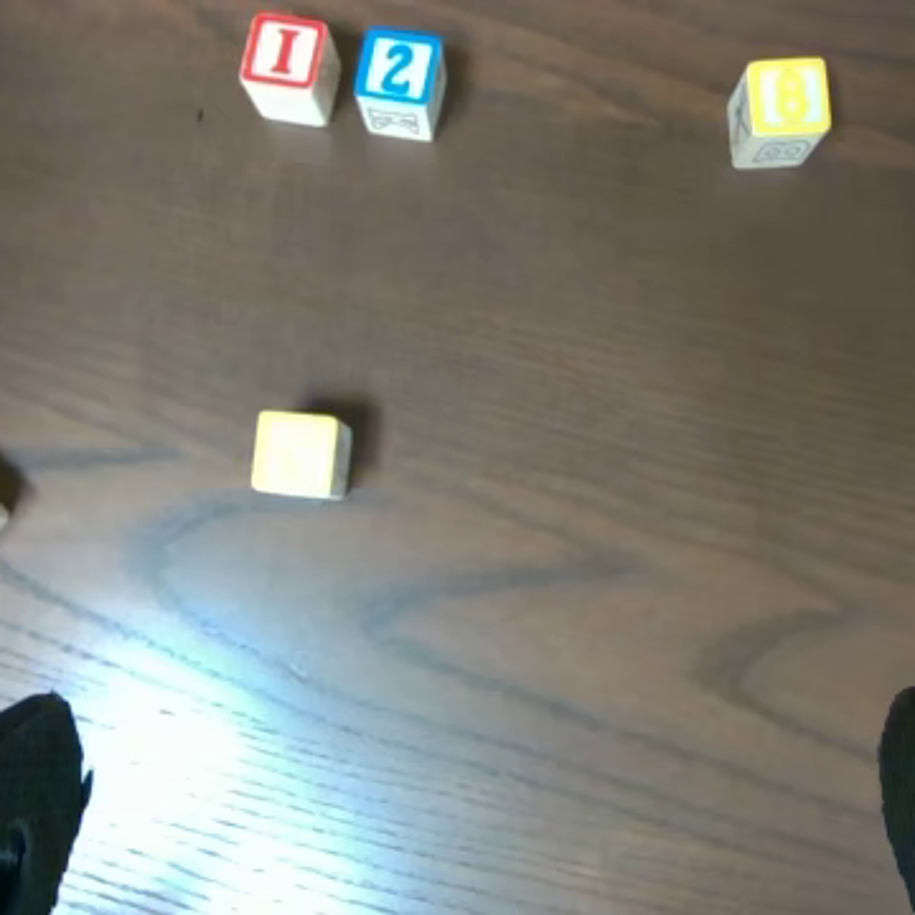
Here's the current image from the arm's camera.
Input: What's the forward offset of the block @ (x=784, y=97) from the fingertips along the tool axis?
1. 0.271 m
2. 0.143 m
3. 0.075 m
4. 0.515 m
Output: 1. 0.271 m
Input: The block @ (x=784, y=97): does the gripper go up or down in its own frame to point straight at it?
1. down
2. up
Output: 2. up
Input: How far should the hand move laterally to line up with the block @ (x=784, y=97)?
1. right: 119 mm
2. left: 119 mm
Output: 1. right: 119 mm
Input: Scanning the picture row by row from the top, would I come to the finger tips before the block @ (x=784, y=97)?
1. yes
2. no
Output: 2. no
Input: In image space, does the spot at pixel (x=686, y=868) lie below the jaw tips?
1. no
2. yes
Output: 2. yes
